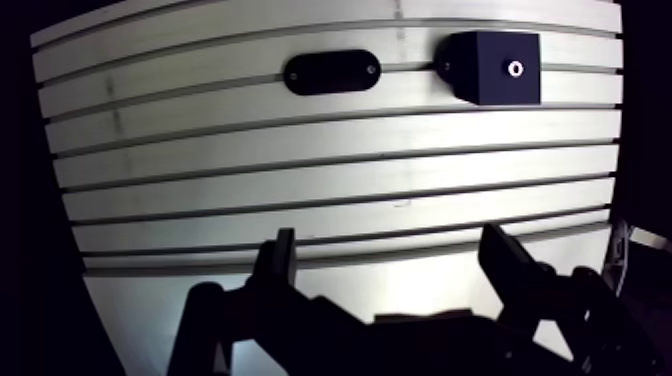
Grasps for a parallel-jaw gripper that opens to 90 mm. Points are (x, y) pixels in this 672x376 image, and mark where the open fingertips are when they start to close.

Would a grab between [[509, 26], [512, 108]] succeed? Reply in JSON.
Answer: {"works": true}

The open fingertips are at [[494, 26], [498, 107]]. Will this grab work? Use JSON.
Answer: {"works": true}

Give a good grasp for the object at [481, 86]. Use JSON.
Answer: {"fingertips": [[489, 24], [492, 109]]}

